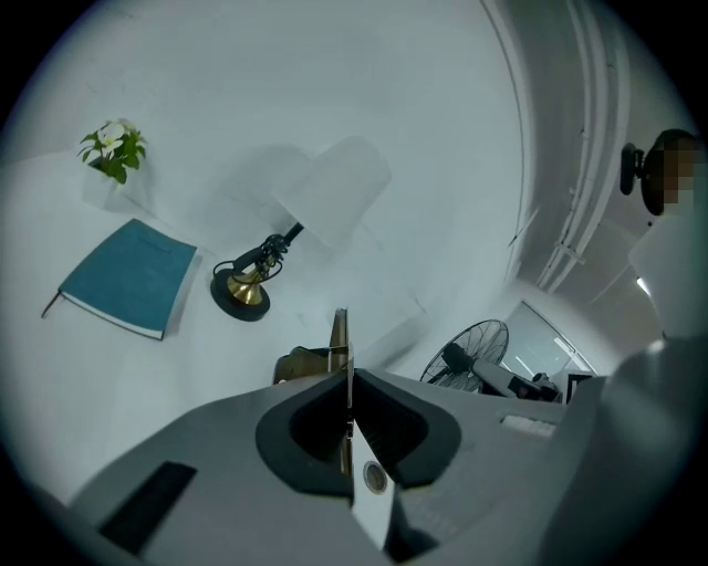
> For the spot at pixel <505, 272> and the spot at pixel <299, 329>, whose distance to the camera is larger? Tell me briefly.
The spot at pixel <505, 272> is farther.
> quick check: the spot at pixel <340, 197> or the spot at pixel <309, 268> closer to cam? Tell me briefly.
Closer: the spot at pixel <340, 197>
> depth from camera for the spot at pixel <409, 195>
Answer in inches. Tell me briefly.
Its depth is about 18.9 inches.
> If I'm looking through this camera, how far away is the spot at pixel <391, 194>? Answer in inches. Tell me briefly.
The camera is 17.8 inches from the spot at pixel <391, 194>.
